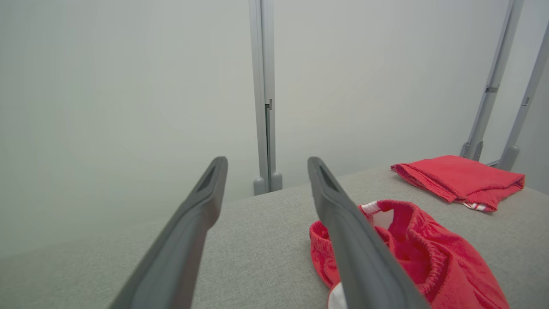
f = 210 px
**Question:** please estimate depth for point <67, 149>
Measure in cm.
**Answer:** around 51.2 centimeters

**Question:** Give me the range from the camera to point <86, 97>. Measure in cm.
**Answer:** around 48.6 centimeters

**Question:** Please report the distance between the lens and point <458, 239>. Measure in cm.
**Answer:** around 18.0 centimeters

**Question:** What's the distance from my viewpoint to point <57, 192>? Measure in cm.
**Answer:** around 53.9 centimeters

**Question:** How far into the scene is point <259, 156>, counting from the camera? Measure in cm.
**Answer:** around 69.1 centimeters

**Question:** What's the depth to point <204, 210>? Measure in cm.
**Answer:** around 7.5 centimeters

**Question:** How much distance separates the camera from point <364, 152>? Measure in cm.
**Answer:** around 84.2 centimeters

**Question:** Determine the distance from point <67, 149> to point <204, 210>. Measure in cm.
**Answer:** around 66.5 centimeters

